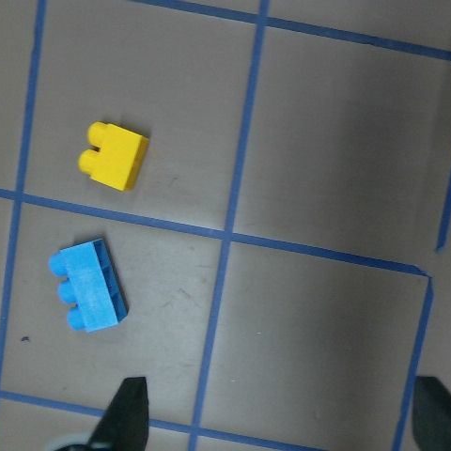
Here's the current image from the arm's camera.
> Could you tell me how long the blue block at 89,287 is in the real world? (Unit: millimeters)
It measures roughly 93 millimeters.
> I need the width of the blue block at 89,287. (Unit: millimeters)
Looks like 61 millimeters.
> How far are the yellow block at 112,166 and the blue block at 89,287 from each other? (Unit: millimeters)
Looks like 130 millimeters.
